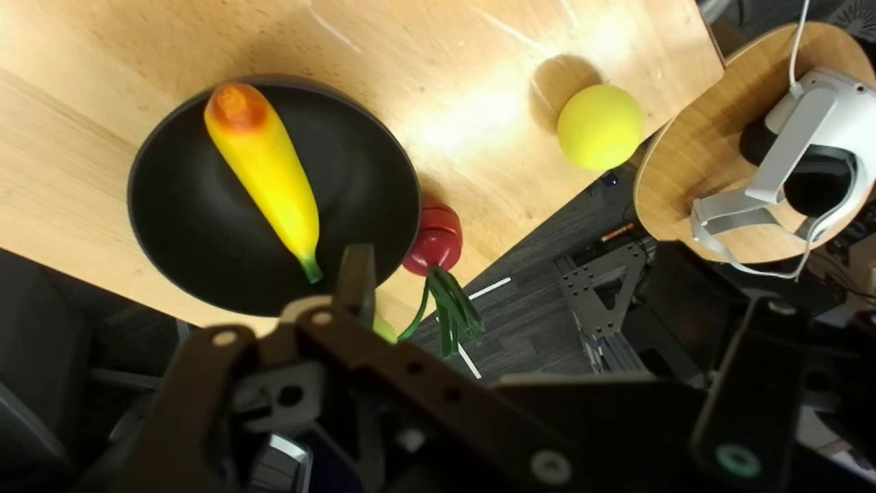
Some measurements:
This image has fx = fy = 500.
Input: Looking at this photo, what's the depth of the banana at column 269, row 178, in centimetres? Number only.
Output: 27.3
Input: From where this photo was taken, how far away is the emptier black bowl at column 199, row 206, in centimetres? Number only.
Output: 32.8
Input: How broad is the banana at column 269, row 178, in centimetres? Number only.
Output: 3.4
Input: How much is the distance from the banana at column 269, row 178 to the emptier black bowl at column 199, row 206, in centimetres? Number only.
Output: 8.5
